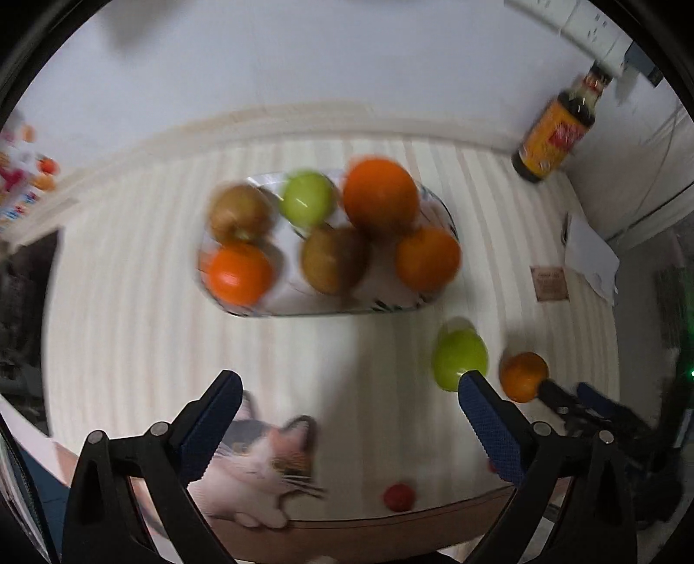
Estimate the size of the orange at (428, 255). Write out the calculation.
Actual size ≈ 5.9 cm
Edges: (428, 226), (428, 293)
Apparent size = 293 − 226 = 67 px
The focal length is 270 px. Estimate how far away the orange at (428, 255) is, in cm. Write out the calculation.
Distance from the camera = focal length × actual size / apparent size = 270 × 5.9 / 67 = 23.8 cm
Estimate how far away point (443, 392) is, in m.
0.247
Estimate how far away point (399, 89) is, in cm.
25.8
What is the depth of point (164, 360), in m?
0.236
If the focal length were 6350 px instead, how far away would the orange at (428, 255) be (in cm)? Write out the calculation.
Distance from the camera = focal length × actual size / apparent size = 6350 × 5.9 / 67 = 559.2 cm
